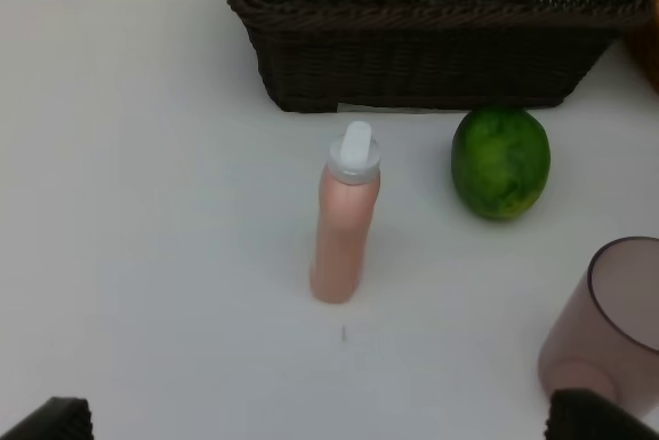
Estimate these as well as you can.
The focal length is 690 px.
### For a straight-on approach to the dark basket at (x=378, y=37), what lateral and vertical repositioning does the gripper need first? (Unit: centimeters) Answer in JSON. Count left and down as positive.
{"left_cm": -5.2, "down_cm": -2.2}

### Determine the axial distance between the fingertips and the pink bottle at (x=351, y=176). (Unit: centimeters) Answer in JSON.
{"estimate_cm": 23.4}

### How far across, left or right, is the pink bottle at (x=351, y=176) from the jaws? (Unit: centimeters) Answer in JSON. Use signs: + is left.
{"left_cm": -2.4}

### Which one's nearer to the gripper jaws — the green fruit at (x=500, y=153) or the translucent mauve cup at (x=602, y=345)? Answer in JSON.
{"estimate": "translucent mauve cup"}

